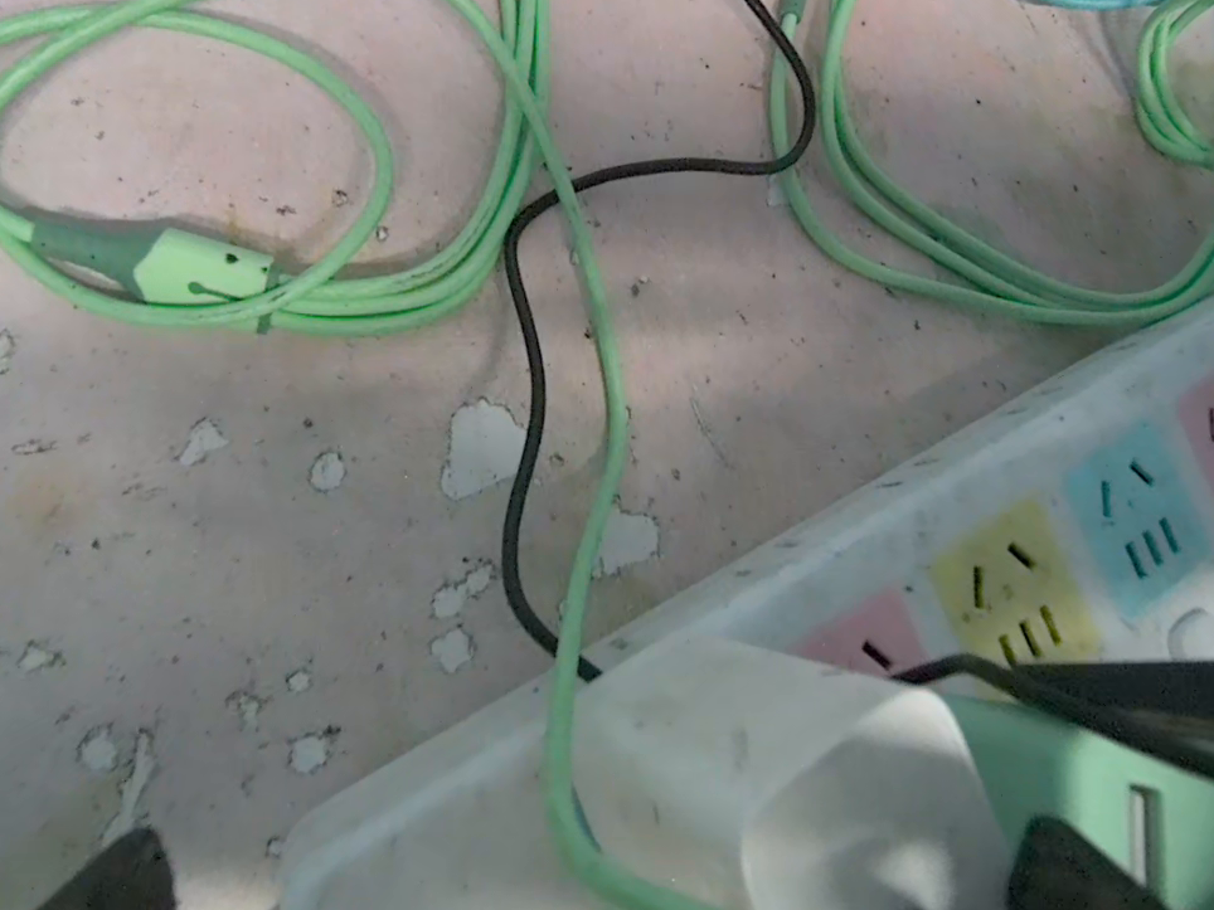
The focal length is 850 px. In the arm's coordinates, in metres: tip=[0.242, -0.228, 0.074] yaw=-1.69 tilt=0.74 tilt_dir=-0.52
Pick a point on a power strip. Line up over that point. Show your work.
Power strip: at (912, 544)
Spot straight below the gripper: (482, 774)
Offset right in the picture ≈ 0.085 m
Offset up in the picture ≈ 0.033 m
Picture right, in the arm's axes = (cos(yaw), sin(yaw)) = (cos(-1.69), sin(-1.69)) = (-0.119, -0.993)
Picture up, in the arm's axes = (-sin(yaw), cos(yaw)) = (0.993, -0.119)
Move = offset right × picture right + offset up × picture up = 0.085 × (-0.119, -0.993) + 0.033 × (0.993, -0.119) = (0.023, -0.088) m
New position = tip + move = (0.242, -0.228) + (0.023, -0.088) = (0.265, -0.316) m
Length of the move = √(0.023² + (-0.088)²) = 0.091 m
Lined up to begin with (within 0.02 m)? 0.091 ≥ 0.02, so no
